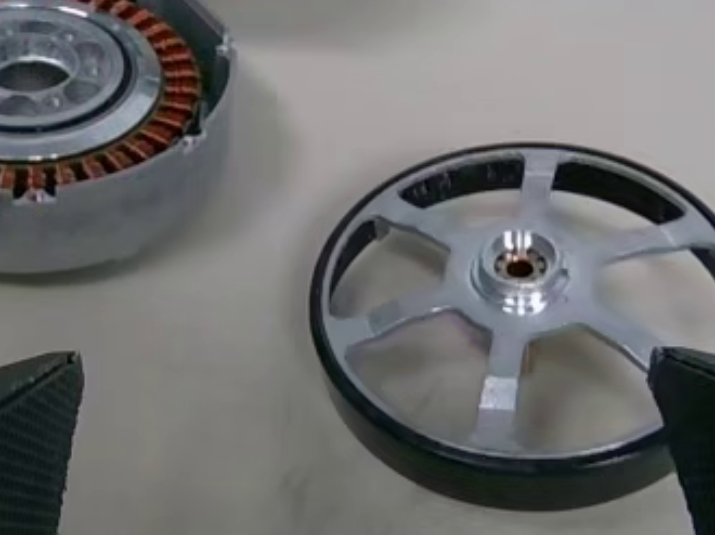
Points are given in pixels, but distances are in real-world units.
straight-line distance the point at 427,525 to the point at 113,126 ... 10.3 cm.
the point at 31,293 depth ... 17.3 cm.
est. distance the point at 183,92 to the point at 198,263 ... 3.9 cm.
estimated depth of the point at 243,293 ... 18.2 cm.
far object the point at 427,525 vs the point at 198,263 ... The point at 198,263.
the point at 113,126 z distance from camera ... 17.9 cm.
